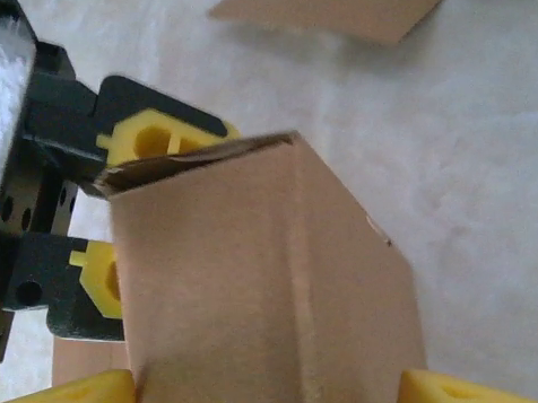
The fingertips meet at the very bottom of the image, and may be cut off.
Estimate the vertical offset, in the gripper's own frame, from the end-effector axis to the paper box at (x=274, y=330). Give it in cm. Jog 2.1 cm up.
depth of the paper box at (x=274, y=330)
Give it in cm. About 7.9 cm.
